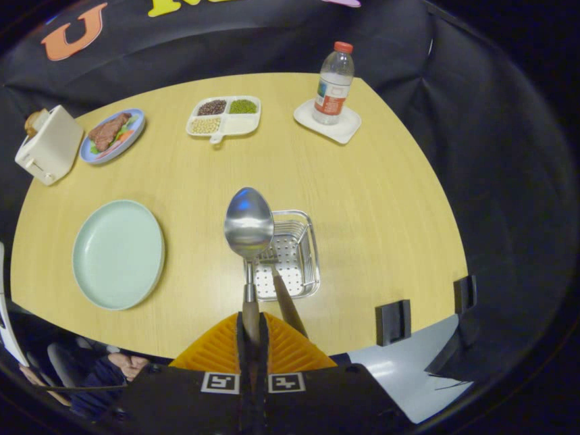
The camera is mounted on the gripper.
Prompt: What depth does the camera see pixel (x=304, y=306) at? Measure in centimetres.
Response: Measured from the camera, pixel (x=304, y=306) is 27.7 cm away.

Prompt: dist the pale green plate @ (x=118, y=253) to pixel (x=343, y=267)? Measure in centimetres.
Response: Between the pale green plate @ (x=118, y=253) and pixel (x=343, y=267), the distance is 36.9 cm.

Prompt: The pale green plate @ (x=118, y=253) is how far from the camera? Measure in centimetres.
Response: The distance from the camera to the pale green plate @ (x=118, y=253) is 28.0 cm.

Prompt: How far is pixel (x=369, y=240) from me, looking through this camera? Measure in centimetres.
Response: The camera is separated from pixel (x=369, y=240) by 32.7 cm.

